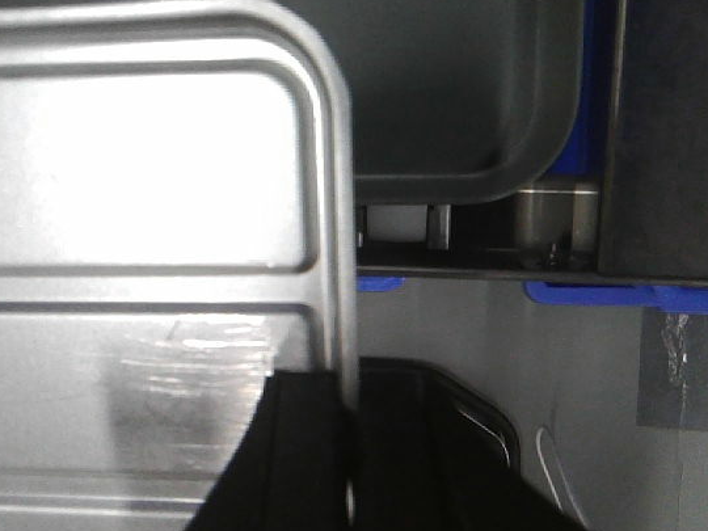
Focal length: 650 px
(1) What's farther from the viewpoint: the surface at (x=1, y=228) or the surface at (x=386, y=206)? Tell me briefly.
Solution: The surface at (x=386, y=206) is further away.
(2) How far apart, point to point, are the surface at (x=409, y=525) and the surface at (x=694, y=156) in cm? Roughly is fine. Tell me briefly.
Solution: 20 centimeters
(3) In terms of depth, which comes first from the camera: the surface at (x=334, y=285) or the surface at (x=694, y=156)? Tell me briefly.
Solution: The closer one is the surface at (x=334, y=285).
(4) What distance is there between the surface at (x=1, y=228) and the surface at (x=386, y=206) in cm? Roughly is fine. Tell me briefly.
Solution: approx 15 centimeters
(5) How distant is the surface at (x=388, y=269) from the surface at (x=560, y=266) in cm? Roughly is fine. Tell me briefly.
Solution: About 7 centimeters apart.
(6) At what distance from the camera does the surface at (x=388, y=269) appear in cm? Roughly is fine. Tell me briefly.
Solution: Maybe 27 centimeters.
